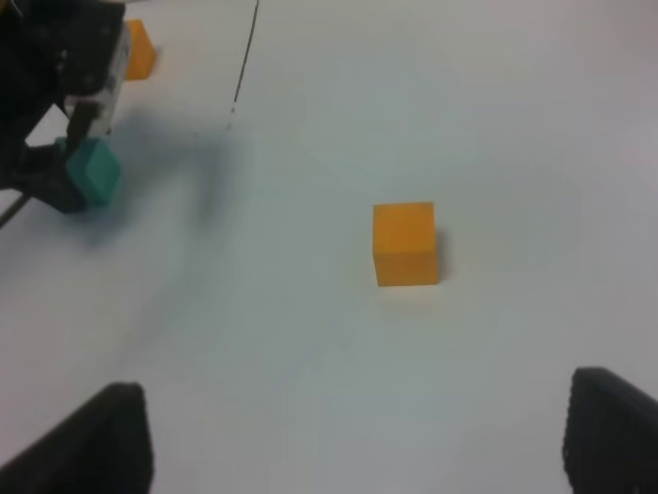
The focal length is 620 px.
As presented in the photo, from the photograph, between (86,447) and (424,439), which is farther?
(424,439)

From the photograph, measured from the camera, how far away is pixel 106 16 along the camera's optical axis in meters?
0.380

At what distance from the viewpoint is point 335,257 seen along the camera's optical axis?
44.0cm

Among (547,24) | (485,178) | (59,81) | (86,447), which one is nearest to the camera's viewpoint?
(86,447)

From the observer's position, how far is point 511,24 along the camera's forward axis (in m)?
0.584

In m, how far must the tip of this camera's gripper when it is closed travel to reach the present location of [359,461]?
0.245

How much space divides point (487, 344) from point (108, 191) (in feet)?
0.984

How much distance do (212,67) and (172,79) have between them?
0.040 meters

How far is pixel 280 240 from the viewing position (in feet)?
1.496

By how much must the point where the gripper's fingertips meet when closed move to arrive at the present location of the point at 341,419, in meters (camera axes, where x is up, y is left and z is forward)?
(-0.070, -0.004, 0.245)

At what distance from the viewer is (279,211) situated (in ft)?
1.556

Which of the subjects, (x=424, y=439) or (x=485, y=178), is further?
(x=485, y=178)

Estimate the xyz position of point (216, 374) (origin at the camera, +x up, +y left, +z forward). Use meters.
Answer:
(-0.079, 0.072, 0.394)

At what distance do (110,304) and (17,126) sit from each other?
0.430ft

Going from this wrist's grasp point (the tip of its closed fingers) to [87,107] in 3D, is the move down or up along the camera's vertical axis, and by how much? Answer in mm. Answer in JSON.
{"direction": "up", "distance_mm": 115}

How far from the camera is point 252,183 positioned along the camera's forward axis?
0.496 meters

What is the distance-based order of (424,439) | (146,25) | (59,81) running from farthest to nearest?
(146,25)
(59,81)
(424,439)

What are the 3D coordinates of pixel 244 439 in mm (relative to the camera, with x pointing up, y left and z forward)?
(-111, 50, 365)

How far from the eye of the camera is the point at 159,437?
0.372 meters

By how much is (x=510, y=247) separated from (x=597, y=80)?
7.58 inches

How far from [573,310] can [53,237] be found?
37.9 centimetres

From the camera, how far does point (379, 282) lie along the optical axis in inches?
16.39

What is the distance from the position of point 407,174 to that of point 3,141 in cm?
27.4

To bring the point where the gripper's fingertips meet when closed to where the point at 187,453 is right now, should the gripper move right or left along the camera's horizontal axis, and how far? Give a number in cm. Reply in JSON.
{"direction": "left", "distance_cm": 8.5}

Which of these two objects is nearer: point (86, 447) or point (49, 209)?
point (86, 447)

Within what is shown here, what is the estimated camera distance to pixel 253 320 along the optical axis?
1.363ft

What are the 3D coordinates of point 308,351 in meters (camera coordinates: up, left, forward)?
(-0.065, 0.014, 0.396)
